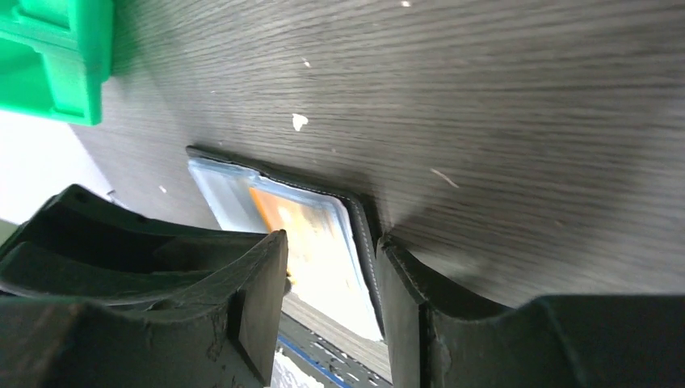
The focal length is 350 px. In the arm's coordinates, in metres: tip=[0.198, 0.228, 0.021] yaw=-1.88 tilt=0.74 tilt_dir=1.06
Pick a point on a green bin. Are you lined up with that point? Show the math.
Green bin: pixel (56, 31)
Going straight down, the gripper lands at: (337, 235)
Offset right in the image ≈ -0.149 m
Offset up in the image ≈ 0.061 m
Image right, in the arm's axes = (cos(yaw), sin(yaw)) = (cos(-1.88), sin(-1.88)) = (-0.304, -0.953)
Image up, in the arm's axes = (-sin(yaw), cos(yaw)) = (0.953, -0.304)
Move = offset right × image right + offset up × image up = -0.149 × (-0.304, -0.953) + 0.061 × (0.953, -0.304) = (0.103, 0.123) m
New position = tip + move = (0.198, 0.228) + (0.103, 0.123) = (0.301, 0.351) m
Length of the move = √(0.103² + 0.123²) = 0.160 m
Lined up (within 0.02 m)? 0.160 ≥ 0.02, so no
